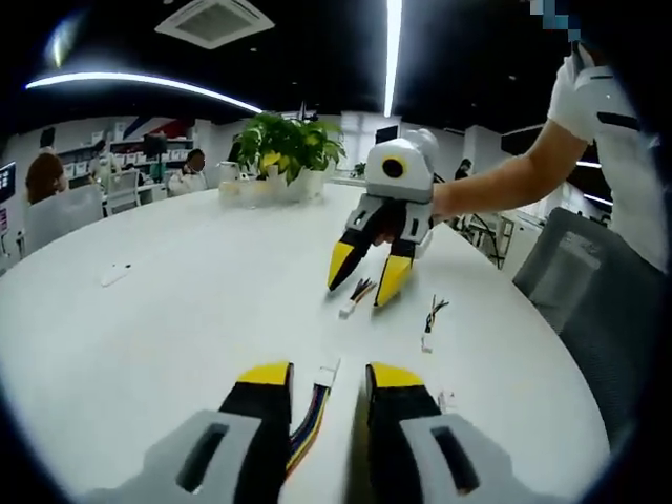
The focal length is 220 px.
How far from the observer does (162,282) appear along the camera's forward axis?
0.663 feet

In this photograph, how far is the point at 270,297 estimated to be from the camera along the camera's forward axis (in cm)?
21.0

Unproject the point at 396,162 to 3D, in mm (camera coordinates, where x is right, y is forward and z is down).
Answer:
(65, 207, -102)

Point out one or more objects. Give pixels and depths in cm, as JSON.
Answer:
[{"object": "potted plant", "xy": [289, 147], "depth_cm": 59.3}]

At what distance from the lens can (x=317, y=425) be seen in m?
0.10

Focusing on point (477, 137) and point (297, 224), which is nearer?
point (297, 224)

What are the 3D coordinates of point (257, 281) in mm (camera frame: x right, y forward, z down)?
(-84, 234, 23)

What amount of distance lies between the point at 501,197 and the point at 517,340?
0.690 feet

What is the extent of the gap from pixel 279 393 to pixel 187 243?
34.3 cm

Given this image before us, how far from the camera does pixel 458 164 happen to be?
4772 millimetres

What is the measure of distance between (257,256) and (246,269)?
4.1 centimetres

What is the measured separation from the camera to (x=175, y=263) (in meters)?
0.25

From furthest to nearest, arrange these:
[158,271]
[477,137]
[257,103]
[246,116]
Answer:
1. [246,116]
2. [257,103]
3. [477,137]
4. [158,271]

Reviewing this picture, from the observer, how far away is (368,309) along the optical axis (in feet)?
0.68

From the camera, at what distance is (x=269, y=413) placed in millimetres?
67

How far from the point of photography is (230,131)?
5395 millimetres

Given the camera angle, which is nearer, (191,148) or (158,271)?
(158,271)

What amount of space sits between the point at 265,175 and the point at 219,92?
4888 millimetres
